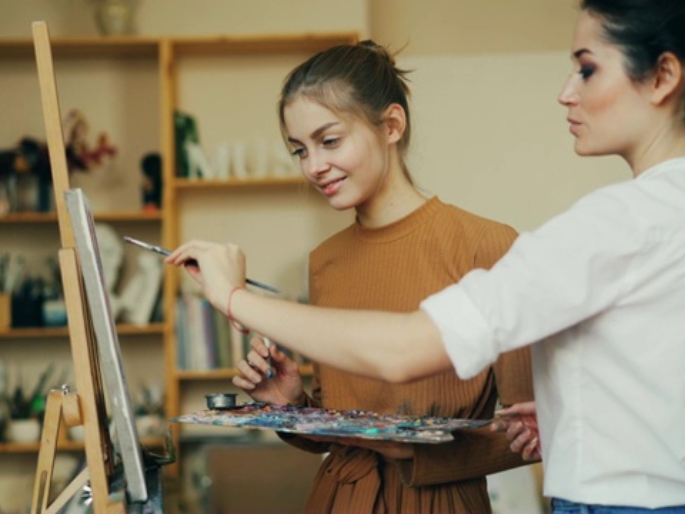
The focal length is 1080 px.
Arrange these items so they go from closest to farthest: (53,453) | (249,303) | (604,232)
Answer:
(604,232)
(249,303)
(53,453)

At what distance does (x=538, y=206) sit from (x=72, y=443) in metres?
2.25

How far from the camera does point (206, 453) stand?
4.45m

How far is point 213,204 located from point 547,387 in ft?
11.8

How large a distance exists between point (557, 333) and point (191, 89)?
3.75m

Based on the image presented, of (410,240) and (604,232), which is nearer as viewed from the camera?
(604,232)

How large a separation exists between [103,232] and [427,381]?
119 inches

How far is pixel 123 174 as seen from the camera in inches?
189

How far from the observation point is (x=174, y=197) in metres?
4.55

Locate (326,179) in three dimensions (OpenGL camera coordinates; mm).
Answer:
(-29, 137, -1899)

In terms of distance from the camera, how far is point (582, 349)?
48.2 inches

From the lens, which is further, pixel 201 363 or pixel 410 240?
pixel 201 363

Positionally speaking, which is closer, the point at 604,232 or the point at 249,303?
the point at 604,232

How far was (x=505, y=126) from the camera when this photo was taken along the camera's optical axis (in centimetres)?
481

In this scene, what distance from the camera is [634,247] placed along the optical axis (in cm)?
115

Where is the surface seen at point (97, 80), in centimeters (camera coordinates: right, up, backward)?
(-108, 78, -478)

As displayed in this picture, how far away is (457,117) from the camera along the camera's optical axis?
15.8 ft

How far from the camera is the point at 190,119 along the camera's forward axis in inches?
180

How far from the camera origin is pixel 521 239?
1182 millimetres

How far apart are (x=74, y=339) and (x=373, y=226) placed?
67 centimetres

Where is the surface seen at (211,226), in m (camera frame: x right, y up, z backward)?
(-0.58, 0.14, -4.75)

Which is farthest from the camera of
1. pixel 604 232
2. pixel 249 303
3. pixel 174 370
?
pixel 174 370

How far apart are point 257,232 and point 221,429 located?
87 centimetres
